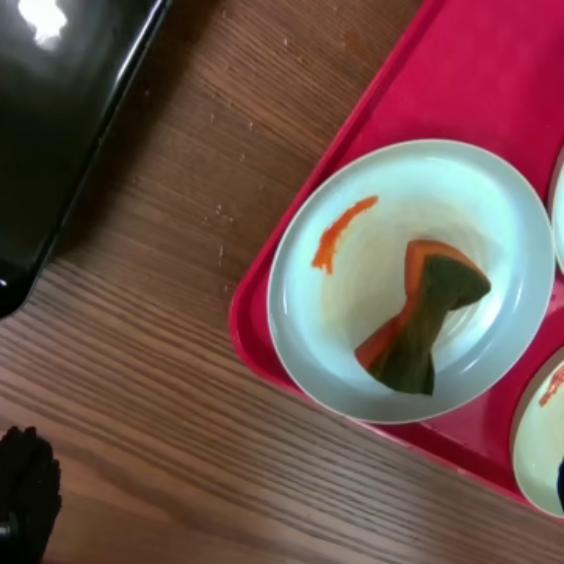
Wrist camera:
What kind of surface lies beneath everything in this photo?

A brown wood-grain surface

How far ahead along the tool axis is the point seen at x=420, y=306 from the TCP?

about 20.4cm

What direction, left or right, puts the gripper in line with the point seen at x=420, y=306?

right

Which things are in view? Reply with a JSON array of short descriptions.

["red tray", "pale plate with an orange-red smear", "dark green and orange piece", "partly visible pale dishes", "shiny black object with a rounded corner", "black gripper parts", "small crumbs", "wood-grain surface"]

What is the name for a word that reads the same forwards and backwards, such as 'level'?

A palindrome

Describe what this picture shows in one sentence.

Seen from above, a pale plate holding a dark green and orange piece and an orange-red smear sits on a red tray on a wood-grain surface, with parts of other dishes and a shiny black object at the edges.

